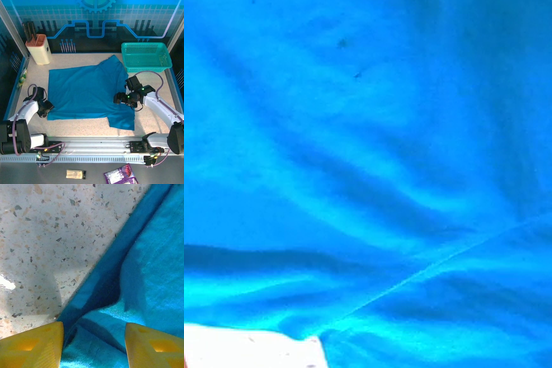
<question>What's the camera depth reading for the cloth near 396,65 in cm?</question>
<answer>18.3 cm</answer>
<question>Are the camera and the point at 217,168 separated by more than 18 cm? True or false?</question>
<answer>true</answer>
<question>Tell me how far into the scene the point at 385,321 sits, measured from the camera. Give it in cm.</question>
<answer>20.9 cm</answer>
